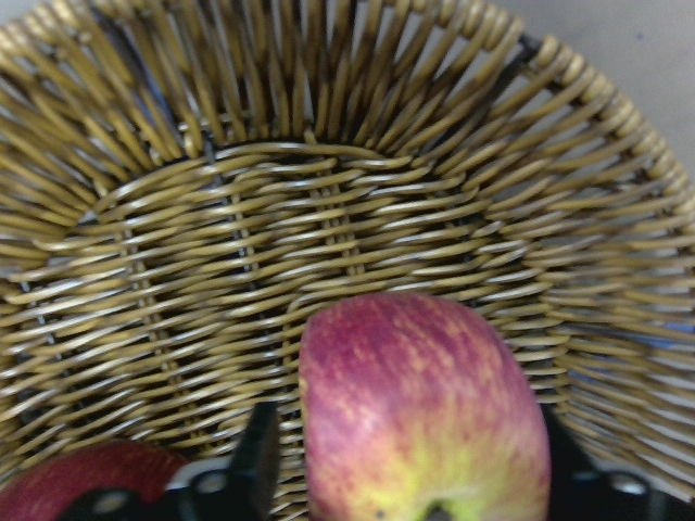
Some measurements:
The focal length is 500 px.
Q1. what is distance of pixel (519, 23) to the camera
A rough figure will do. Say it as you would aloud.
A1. ten centimetres

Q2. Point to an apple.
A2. (424, 403)

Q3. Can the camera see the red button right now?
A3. no

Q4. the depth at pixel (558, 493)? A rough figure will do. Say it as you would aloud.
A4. twelve centimetres

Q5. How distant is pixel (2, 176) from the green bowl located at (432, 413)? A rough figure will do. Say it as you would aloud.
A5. no green bowl in this image

